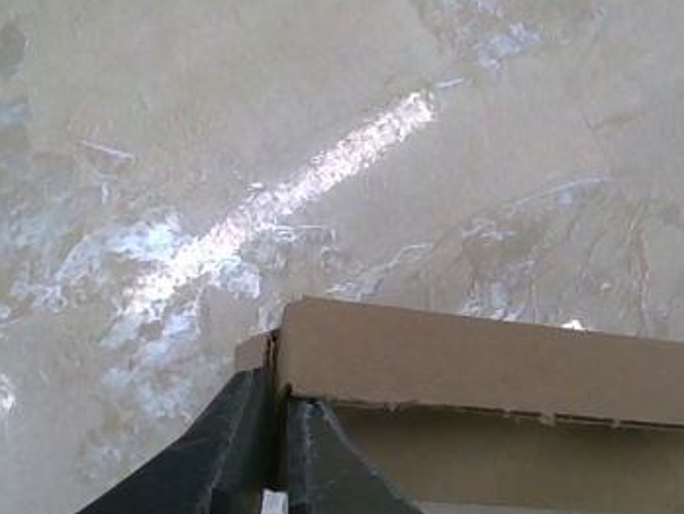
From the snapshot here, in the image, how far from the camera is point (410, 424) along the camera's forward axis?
0.502 feet

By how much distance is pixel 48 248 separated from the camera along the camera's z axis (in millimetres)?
271

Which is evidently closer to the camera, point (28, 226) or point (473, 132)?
point (28, 226)

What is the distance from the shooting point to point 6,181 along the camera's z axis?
0.892 feet

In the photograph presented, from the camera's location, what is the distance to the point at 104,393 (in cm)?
26.7

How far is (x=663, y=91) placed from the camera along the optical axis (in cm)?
32.3

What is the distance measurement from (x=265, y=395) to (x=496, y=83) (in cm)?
21.1

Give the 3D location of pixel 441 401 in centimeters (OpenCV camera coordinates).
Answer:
(1.8, 2.6, 13.7)

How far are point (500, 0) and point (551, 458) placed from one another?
21.4 cm

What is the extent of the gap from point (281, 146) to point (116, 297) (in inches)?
3.27

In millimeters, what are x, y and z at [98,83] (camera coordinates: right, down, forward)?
(-91, -65, 283)

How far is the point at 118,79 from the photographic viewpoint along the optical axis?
284 mm

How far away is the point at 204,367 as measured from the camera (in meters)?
0.275

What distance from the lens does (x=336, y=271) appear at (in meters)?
0.288

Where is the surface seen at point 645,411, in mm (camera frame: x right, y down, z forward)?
(58, 30, 148)

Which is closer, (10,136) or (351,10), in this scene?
(10,136)

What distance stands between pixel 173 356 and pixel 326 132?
10.2 centimetres

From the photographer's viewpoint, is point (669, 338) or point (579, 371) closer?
point (579, 371)

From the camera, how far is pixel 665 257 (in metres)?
0.312

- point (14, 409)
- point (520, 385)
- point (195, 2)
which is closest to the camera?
point (520, 385)

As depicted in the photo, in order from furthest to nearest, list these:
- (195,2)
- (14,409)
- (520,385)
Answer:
(195,2) → (14,409) → (520,385)

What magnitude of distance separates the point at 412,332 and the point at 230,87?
0.174m

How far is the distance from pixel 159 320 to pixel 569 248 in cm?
16.1
